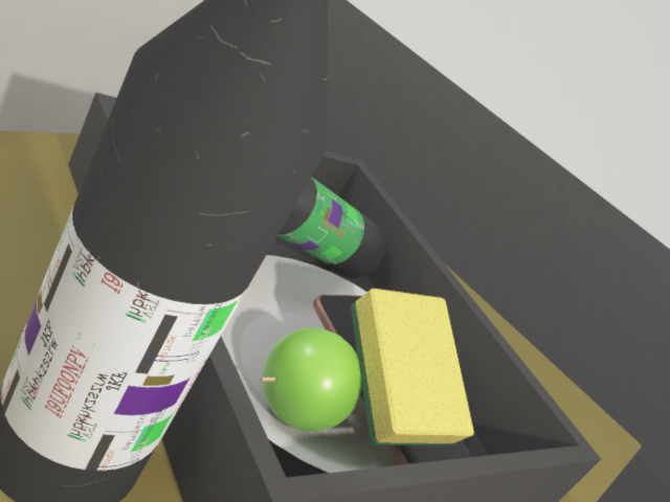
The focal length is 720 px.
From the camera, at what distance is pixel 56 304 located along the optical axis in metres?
0.32

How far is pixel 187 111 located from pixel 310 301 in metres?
0.38

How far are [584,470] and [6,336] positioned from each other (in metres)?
0.42

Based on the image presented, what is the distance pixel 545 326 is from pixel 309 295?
212.7 centimetres

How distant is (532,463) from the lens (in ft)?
1.60

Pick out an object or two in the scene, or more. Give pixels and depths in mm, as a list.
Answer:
- sponge (409, 370): 473 mm

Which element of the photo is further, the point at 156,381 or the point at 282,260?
the point at 282,260

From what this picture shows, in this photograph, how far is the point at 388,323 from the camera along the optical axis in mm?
483

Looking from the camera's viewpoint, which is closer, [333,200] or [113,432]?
[113,432]

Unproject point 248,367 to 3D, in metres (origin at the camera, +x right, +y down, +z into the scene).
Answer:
(-0.064, 0.086, 0.530)

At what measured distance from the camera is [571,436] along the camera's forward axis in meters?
0.55

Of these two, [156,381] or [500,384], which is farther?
[500,384]

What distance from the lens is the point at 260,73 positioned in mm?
266

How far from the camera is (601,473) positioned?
67.3 centimetres

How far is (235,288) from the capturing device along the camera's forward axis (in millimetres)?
319

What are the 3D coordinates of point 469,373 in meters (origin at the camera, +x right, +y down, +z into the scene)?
(0.118, 0.107, 0.628)

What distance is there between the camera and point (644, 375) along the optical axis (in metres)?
2.69

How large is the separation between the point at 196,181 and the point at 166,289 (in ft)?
0.17
